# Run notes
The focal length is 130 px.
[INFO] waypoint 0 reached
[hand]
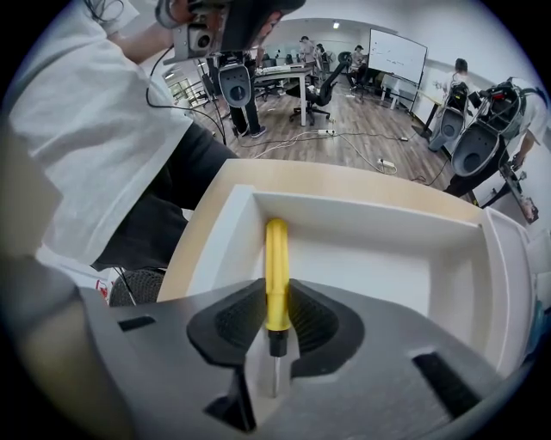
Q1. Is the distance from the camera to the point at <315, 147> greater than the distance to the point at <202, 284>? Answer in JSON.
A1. {"estimate": true}

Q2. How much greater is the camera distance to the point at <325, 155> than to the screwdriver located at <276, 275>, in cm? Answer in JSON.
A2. {"estimate_cm": 119.7}

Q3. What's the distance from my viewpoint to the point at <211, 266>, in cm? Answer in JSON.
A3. {"estimate_cm": 8.3}

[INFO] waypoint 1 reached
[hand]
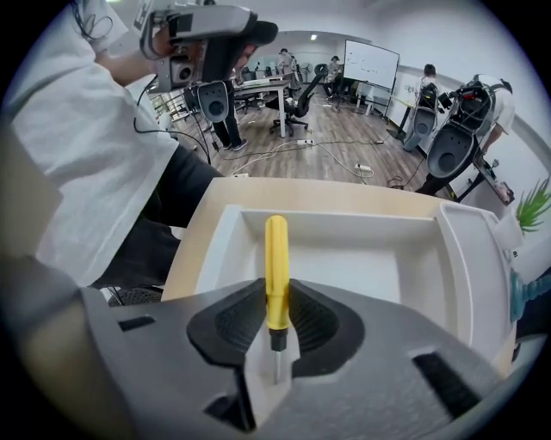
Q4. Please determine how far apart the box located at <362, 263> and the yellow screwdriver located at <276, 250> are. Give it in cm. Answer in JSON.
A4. {"estimate_cm": 11.2}

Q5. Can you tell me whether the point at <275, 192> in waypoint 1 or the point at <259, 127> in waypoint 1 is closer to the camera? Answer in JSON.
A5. {"estimate": "point at <275, 192> in waypoint 1"}

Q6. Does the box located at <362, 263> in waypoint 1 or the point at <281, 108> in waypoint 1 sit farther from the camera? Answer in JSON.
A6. {"estimate": "point at <281, 108> in waypoint 1"}

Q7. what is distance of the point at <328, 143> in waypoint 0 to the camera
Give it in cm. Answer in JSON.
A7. {"estimate_cm": 139.3}

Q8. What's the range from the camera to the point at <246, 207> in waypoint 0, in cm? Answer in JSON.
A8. {"estimate_cm": 10.4}

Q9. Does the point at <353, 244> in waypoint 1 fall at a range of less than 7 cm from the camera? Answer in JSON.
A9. {"estimate": false}

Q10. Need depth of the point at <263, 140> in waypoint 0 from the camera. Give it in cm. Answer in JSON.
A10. {"estimate_cm": 160.0}

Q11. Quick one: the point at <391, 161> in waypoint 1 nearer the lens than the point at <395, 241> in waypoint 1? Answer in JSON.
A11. {"estimate": false}

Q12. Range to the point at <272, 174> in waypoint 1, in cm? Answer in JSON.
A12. {"estimate_cm": 138.0}

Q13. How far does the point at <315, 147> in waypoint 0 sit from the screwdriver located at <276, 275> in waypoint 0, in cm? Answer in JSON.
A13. {"estimate_cm": 160.2}

